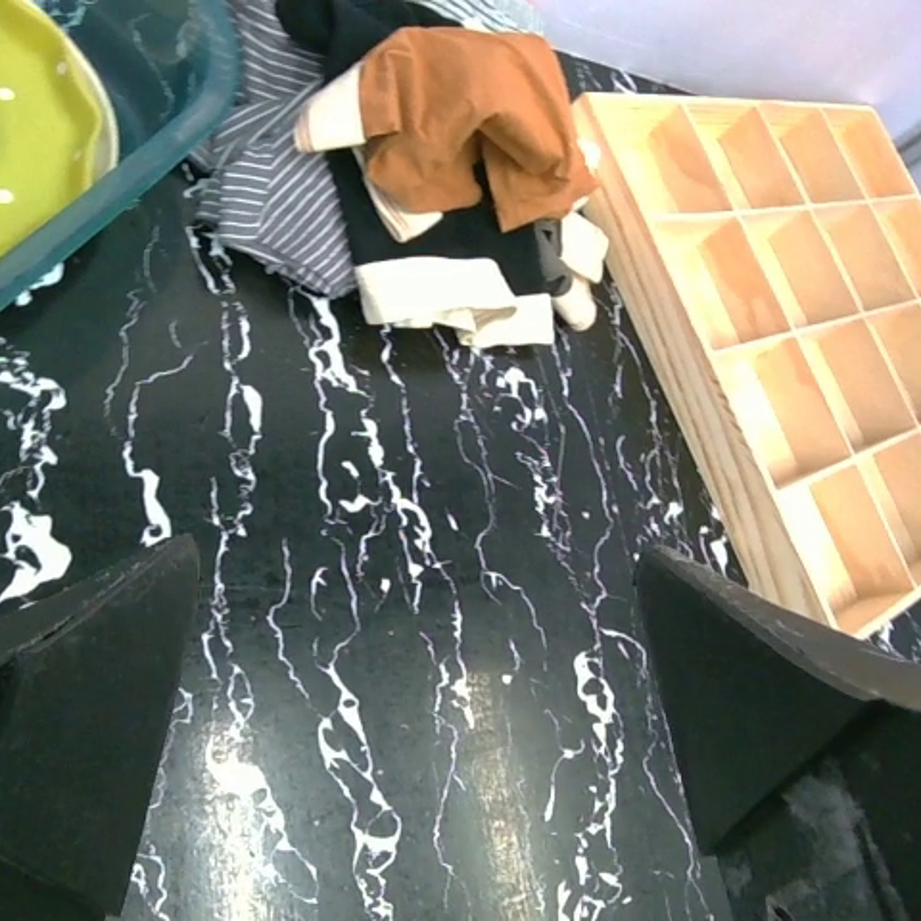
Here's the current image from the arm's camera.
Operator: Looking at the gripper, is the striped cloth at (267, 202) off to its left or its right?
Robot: My answer: left.
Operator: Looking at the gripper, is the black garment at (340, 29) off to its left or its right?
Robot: My answer: left.
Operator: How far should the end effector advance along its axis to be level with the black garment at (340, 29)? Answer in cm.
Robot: 36.7 centimeters along the approach axis.
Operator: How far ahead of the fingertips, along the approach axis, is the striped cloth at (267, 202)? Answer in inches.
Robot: Estimated 11.7 inches.
